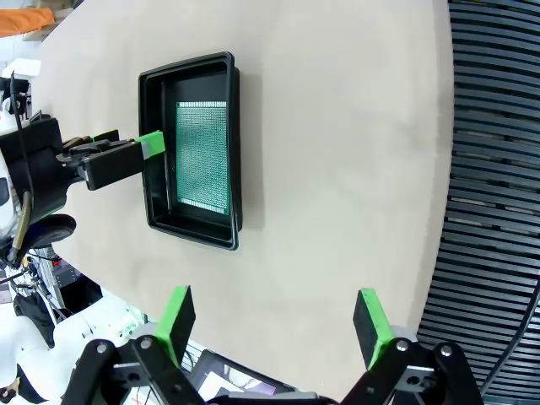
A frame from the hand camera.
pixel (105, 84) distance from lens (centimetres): 39.5
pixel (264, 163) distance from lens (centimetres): 28.5
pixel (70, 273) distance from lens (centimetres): 162.0
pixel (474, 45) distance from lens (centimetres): 14.8
